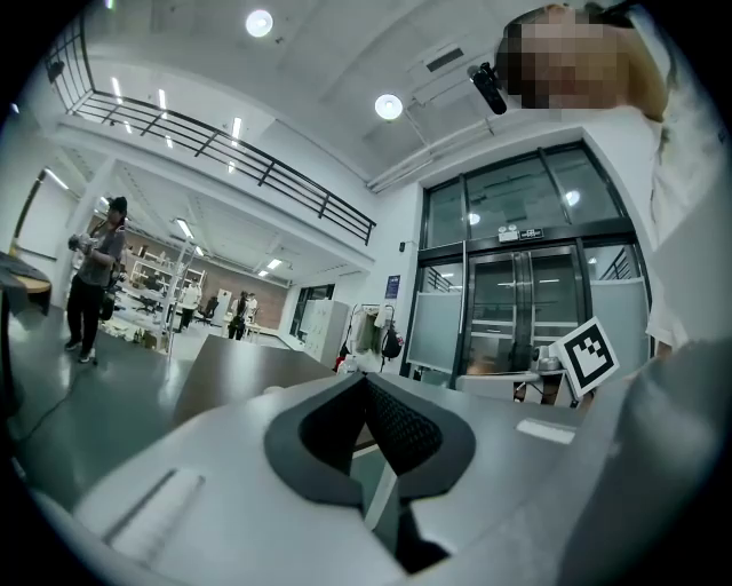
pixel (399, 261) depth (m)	3.34
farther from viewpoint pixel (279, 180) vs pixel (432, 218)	pixel (432, 218)
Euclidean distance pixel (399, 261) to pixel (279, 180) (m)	2.82
